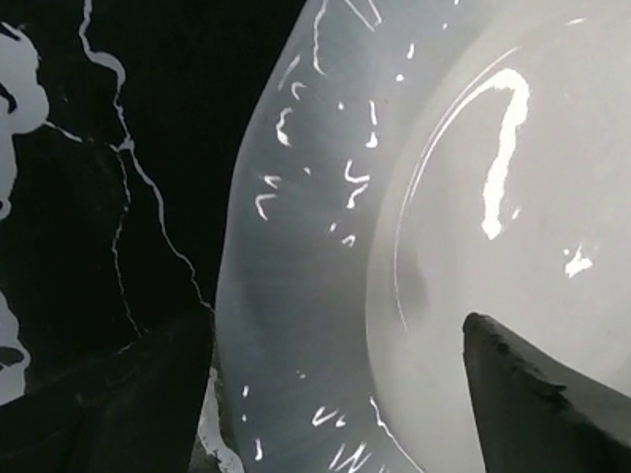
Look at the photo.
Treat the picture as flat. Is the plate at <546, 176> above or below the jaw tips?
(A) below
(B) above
(B)
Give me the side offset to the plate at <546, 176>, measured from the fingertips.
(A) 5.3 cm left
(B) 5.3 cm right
(B)
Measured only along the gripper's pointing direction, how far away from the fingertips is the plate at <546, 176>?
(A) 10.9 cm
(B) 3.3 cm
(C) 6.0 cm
(B)
